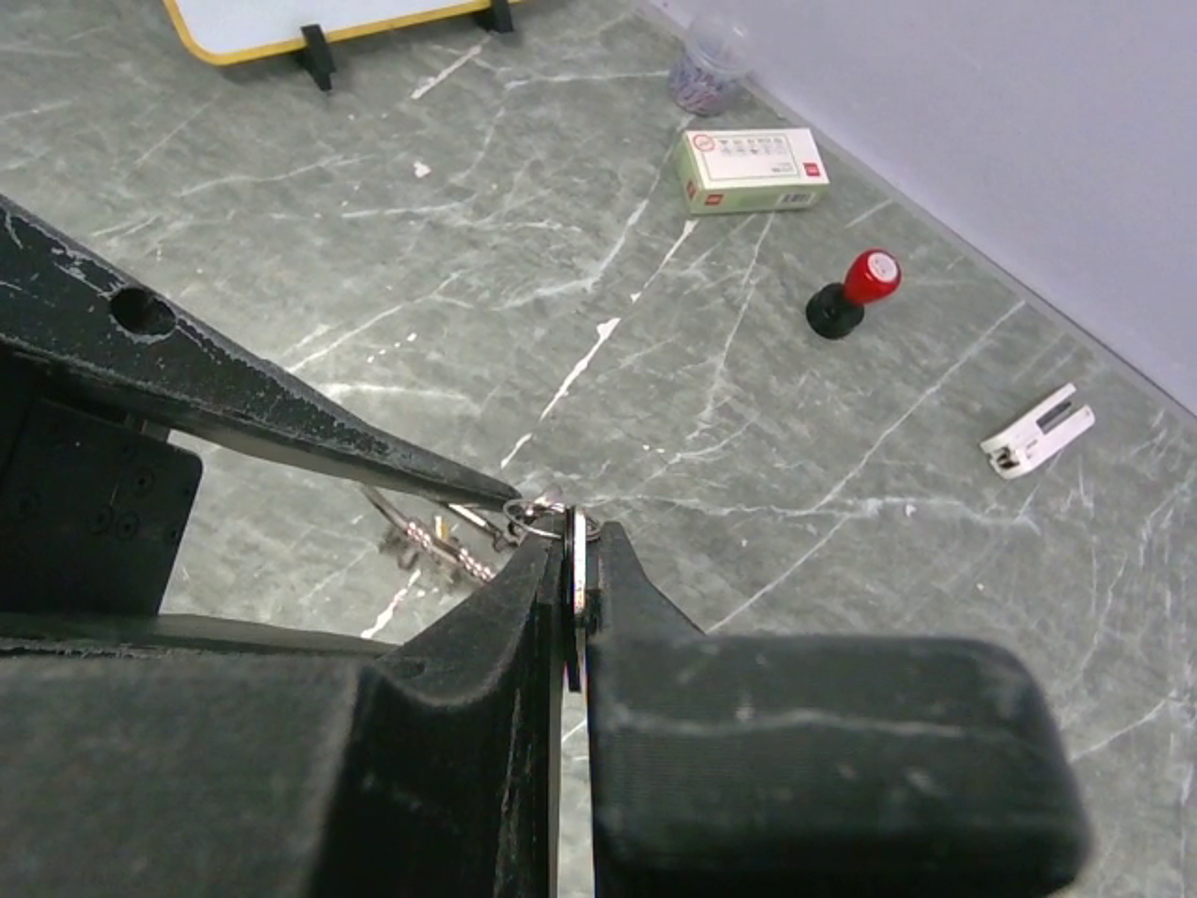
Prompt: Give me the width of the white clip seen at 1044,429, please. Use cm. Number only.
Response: 3.8

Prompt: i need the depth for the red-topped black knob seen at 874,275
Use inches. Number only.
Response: 20.2

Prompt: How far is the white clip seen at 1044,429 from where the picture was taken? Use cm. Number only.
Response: 57.2

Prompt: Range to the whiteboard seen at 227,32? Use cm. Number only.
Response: 48.4

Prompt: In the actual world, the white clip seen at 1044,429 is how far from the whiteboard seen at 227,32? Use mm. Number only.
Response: 656

